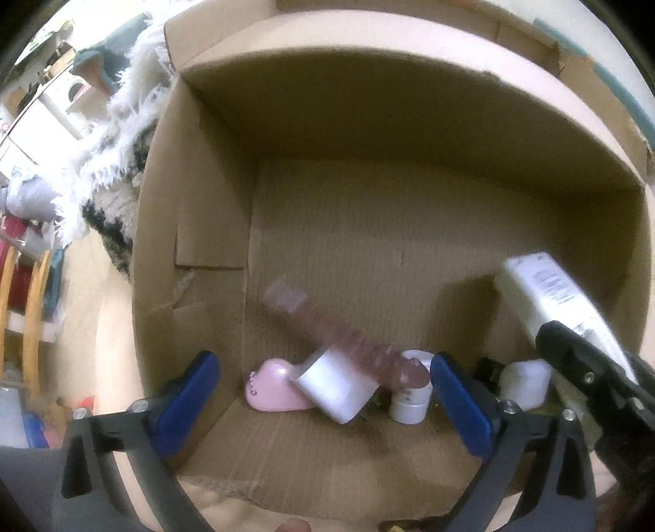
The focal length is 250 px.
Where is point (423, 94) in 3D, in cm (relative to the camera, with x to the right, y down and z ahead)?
(4.0, -7.5, 7.7)

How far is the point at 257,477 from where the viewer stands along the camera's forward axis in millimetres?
91

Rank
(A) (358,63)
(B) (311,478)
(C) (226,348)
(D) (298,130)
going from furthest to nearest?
(C) (226,348) → (D) (298,130) → (B) (311,478) → (A) (358,63)

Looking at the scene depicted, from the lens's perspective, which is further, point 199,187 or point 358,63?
point 199,187

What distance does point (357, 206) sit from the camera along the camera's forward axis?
0.164m

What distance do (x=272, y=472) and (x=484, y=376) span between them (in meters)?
0.159

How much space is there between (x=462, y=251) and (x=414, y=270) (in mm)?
40

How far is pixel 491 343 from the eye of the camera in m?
0.158

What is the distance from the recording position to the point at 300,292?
17.0 centimetres

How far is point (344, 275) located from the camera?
0.547ft

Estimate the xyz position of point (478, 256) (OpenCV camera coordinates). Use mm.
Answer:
(111, -16, 158)

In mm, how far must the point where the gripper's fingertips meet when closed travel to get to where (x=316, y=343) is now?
38

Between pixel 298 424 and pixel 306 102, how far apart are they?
7.10 inches

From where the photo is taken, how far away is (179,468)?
0.082m

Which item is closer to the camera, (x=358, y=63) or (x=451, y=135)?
(x=358, y=63)

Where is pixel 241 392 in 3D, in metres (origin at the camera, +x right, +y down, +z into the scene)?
(-0.062, 0.085, 0.167)

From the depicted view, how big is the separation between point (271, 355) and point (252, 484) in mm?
96

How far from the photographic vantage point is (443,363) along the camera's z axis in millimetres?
95

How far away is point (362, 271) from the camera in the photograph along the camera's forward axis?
166 mm

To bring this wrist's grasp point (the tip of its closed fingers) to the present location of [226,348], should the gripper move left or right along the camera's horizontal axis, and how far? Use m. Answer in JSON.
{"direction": "left", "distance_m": 0.062}

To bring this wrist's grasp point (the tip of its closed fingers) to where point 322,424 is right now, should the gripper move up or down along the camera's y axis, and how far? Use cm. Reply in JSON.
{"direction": "down", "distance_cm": 6.0}

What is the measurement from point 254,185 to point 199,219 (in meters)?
0.070

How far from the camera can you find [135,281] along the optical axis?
0.229 ft

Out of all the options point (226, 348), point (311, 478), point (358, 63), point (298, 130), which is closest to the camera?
point (358, 63)

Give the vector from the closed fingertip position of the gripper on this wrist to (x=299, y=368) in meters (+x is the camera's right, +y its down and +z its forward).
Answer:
(-0.016, 0.022, 0.022)

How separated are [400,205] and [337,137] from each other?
0.064m

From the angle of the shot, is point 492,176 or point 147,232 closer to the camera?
point 147,232
